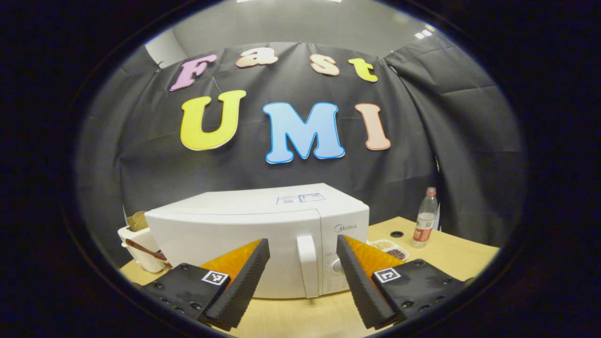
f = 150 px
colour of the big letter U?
Yellow
how far away is the point at [225, 68] from the microwave near [263, 234]
In millimetres, please. A rough figure will do.
1044 mm
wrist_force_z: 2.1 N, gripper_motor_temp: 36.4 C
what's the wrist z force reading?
2.1 N
If you stretched a string from the point at [394, 202] straight to the point at [175, 215], how long would it be (millimetres)? A rough figure will do.
944 mm
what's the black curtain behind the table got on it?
Large colourful letters
Please tell me the depth of the microwave near [263, 234] as seen from the camera. In millimetres, please. A rough figure will do.
195 mm
How far is the point at [258, 219] from where the picture was taken (millimetres)? A rough figure will do.
198 mm
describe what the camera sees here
A gripper's two jaws point at a white microwave on a light wooden table, with a plastic bottle to the right and colourful letters spelling "Fast UMI" on a black curtain behind.
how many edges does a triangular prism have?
9 edges
